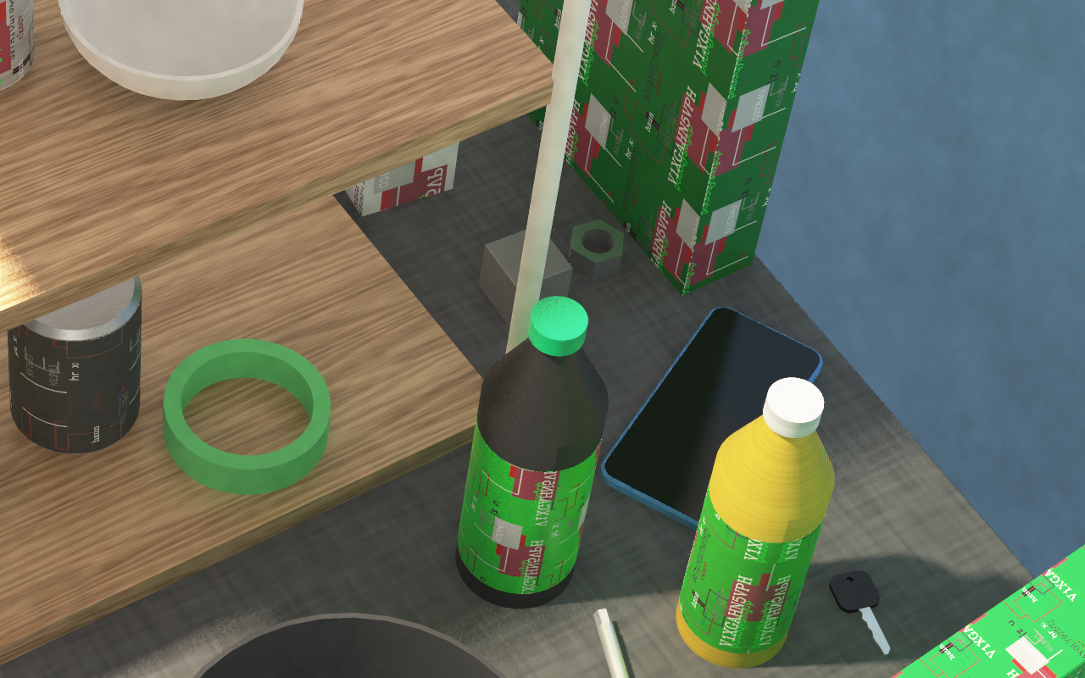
### How far into the scene is pixel (270, 10), counting from the camera in m? Number only.
1.52

### depth from camera for the nut at (600, 240)
In m, please. Number only.
1.86

### At what distance from the camera does pixel (1015, 285) appear in m? Number only.
2.07

### Report the point-to-point distance between the phone at (702, 411) and the nut at (600, 240). In m, please. Number only.
0.15

### What distance separates the phone at (702, 411) from the camera in m? Number only.
1.78

